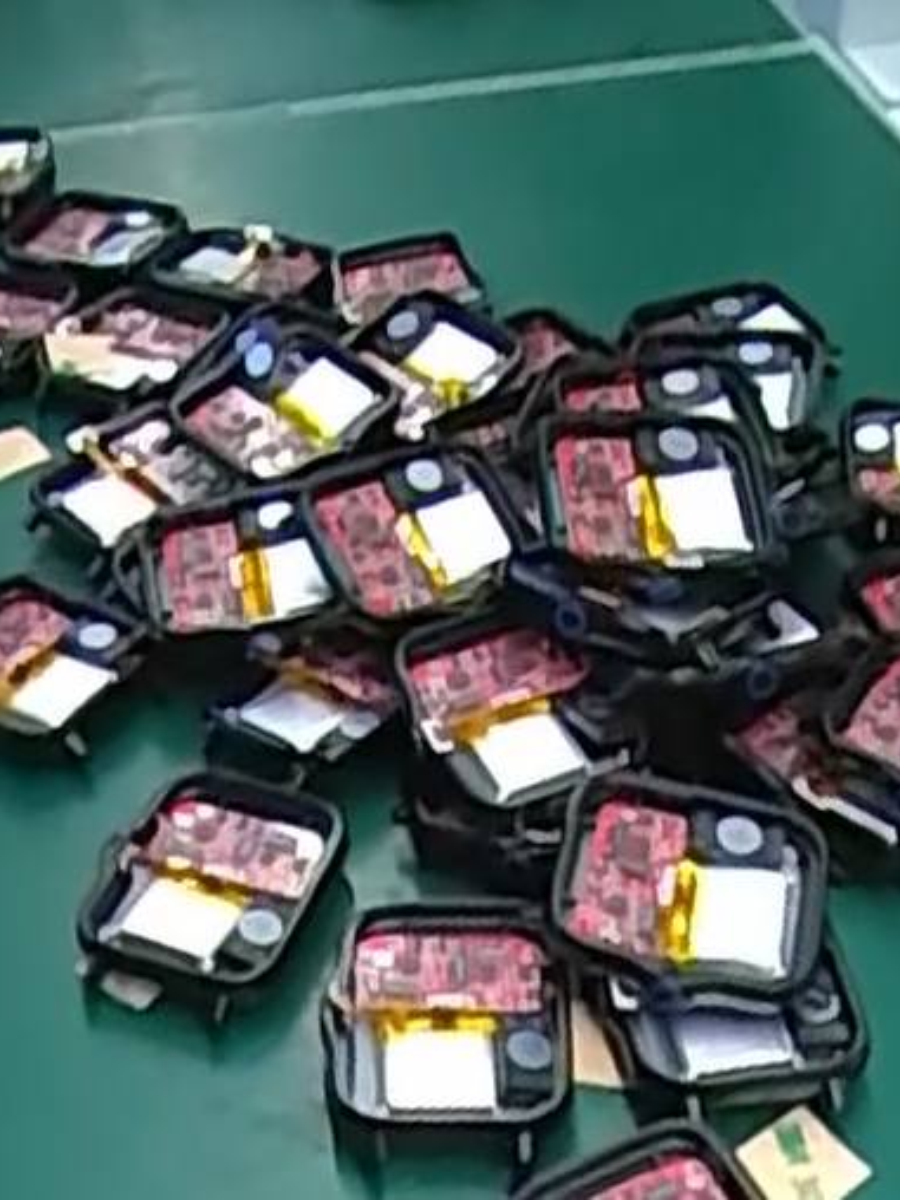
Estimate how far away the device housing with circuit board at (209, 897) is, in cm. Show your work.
Edge pixels: (262, 781), (135, 1010)
Real size ≈ 4.5 cm
Apparent size = √((262 - 135)² + (1010 - 781)²) = 262 px
Focal length ≈ 1810 px
Depth = focal length × real size / apparent size = 1810 × 4.5 / 262 = 31.1 cm
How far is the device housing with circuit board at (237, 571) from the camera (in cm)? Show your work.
Edge pixels: (143, 599), (319, 556)
Real size ≈ 3.6 cm
Apparent size = √((319 - 143)² + (599 - 556)²) = 181 px
Depth = focal length × real size / apparent size = 1810 × 3.6 / 181 = 36.0 cm
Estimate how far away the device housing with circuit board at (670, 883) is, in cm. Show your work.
Edge pixels: (551, 883), (828, 883)
Real size ≈ 4.5 cm
Apparent size = 828 - 551 = 277 px
Depth = focal length × real size / apparent size = 1810 × 4.5 / 277 = 29.4 cm
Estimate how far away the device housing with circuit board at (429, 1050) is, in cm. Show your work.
Edge pixels: (517, 901), (517, 1167)
Real size ≈ 4.2 cm
Apparent size = 1167 - 901 = 266 px
Depth = focal length × real size / apparent size = 1810 × 4.2 / 266 = 28.6 cm
